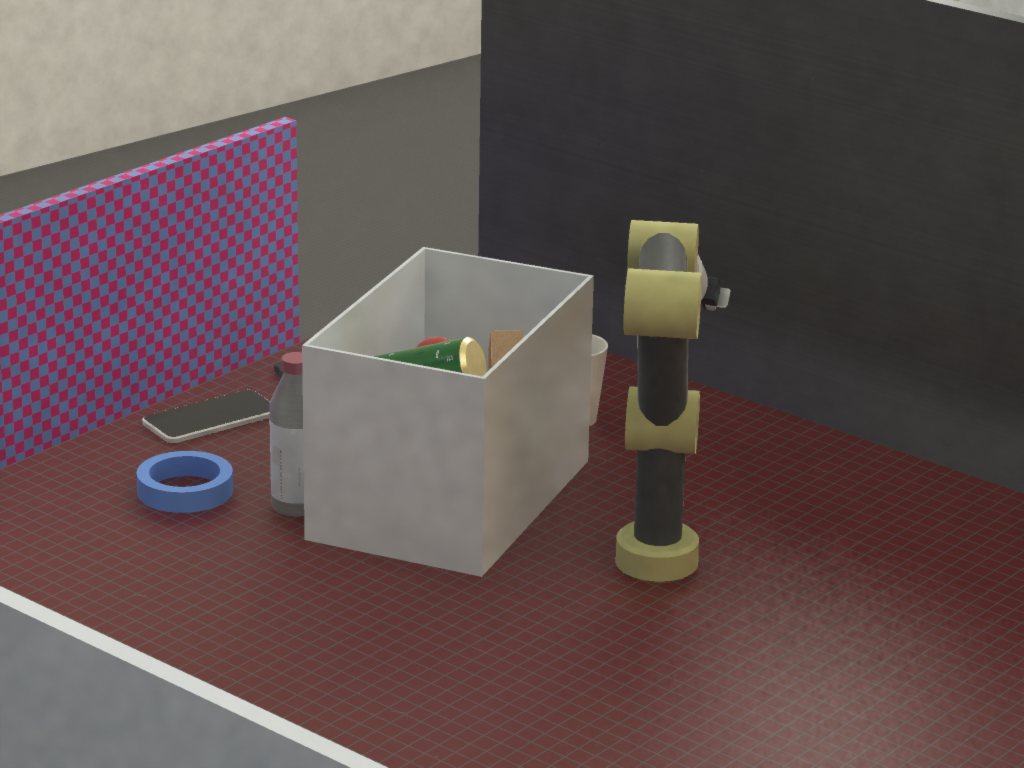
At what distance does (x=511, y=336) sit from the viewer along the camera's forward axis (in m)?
3.143

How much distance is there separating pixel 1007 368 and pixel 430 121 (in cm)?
370.1

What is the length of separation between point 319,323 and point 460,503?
2826 millimetres

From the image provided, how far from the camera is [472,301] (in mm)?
3252

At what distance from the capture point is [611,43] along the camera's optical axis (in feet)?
11.681

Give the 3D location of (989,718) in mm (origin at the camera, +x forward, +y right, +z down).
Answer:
(2780, 446, 313)

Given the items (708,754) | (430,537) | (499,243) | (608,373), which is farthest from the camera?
(499,243)

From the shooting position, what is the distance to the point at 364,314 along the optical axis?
3126 mm

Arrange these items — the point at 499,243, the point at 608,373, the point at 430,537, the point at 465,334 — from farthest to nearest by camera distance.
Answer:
the point at 499,243, the point at 608,373, the point at 465,334, the point at 430,537

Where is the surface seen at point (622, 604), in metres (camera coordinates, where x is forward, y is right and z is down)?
(2.973, 0.110, 0.220)

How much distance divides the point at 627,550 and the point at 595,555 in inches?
2.55

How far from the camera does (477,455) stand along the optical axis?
9.743 feet

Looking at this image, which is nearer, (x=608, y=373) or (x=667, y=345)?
(x=667, y=345)

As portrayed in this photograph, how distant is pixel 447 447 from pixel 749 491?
400 millimetres

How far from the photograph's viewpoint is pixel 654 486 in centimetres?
298.9

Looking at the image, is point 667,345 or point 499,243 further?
point 499,243

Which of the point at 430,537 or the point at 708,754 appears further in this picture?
the point at 430,537

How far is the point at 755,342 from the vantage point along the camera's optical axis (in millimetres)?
3557

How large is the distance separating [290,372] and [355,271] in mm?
2968

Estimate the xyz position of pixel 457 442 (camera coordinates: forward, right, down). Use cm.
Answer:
(297.3, -5.4, 5.8)

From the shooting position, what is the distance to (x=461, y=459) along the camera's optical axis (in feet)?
9.773

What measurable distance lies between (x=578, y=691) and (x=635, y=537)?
263 millimetres

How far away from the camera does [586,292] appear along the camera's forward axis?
3.175 meters
